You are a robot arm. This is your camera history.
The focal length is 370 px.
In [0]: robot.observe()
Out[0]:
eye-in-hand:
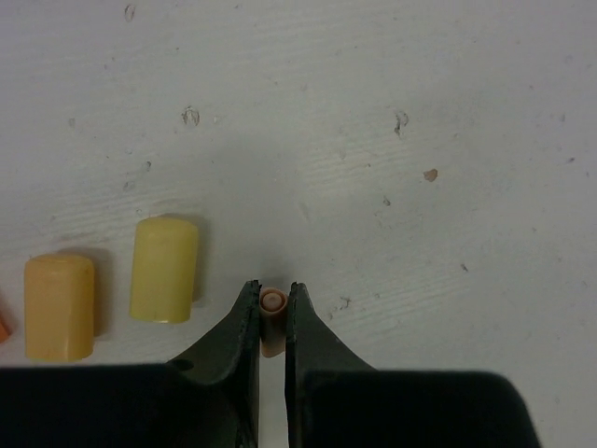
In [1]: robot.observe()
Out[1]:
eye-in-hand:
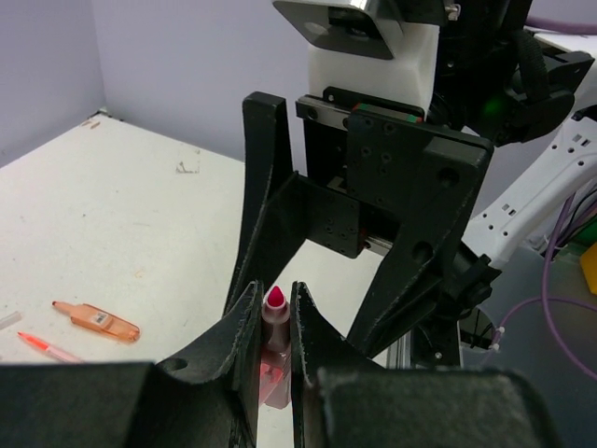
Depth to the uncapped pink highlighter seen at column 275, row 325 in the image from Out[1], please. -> Depth: 4.9 inches.
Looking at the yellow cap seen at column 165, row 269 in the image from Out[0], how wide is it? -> Best guess: 0.9 inches.
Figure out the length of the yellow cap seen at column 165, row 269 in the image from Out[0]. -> 1.6 inches or so.
